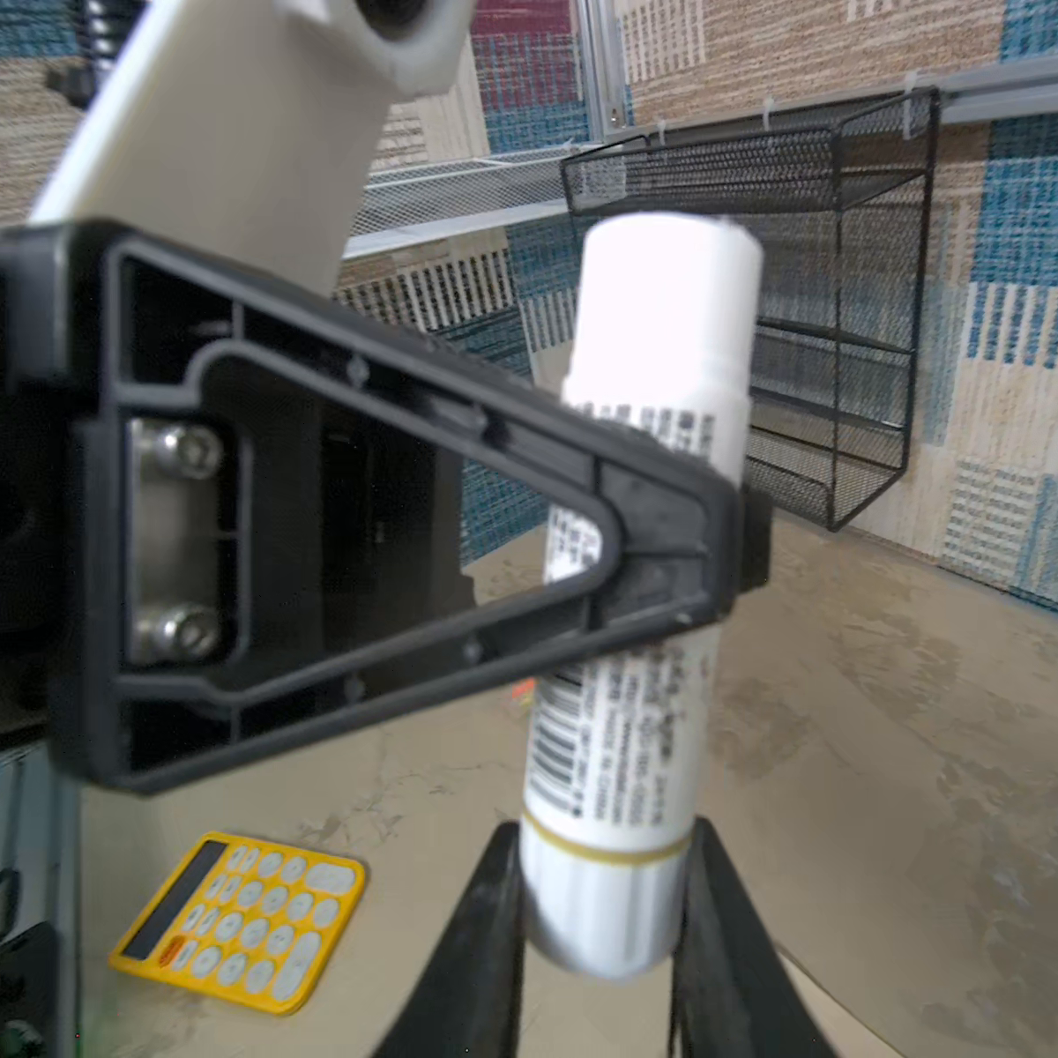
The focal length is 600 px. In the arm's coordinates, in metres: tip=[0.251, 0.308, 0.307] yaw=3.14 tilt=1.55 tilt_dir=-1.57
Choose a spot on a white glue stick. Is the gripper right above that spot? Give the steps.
White glue stick: pixel (658, 367)
Spot straight below the gripper: (595, 862)
Offset right in the image ≈ 0.016 m
Offset up in the image ≈ 0.011 m
Image right, in the arm's axes = (cos(yaw), sin(yaw)) = (cos(3.14), sin(3.14)) = (-1.000, 0.002)
Image up, in the arm's axes = (-sin(yaw), cos(yaw)) = (-0.002, -1.000)
Move = offset right · image right + offset up · image up = 0.016 · (-1.000, 0.002) + 0.011 · (-0.002, -1.000) = (-0.016, -0.011) m
New position = tip + move = (0.251, 0.308) + (-0.016, -0.011) = (0.235, 0.297) m
Length of the move = √((-0.016)² + (-0.011)²) = 0.019 m
Lined up (within 0.02 m)? 0.019 < 0.02, so yes
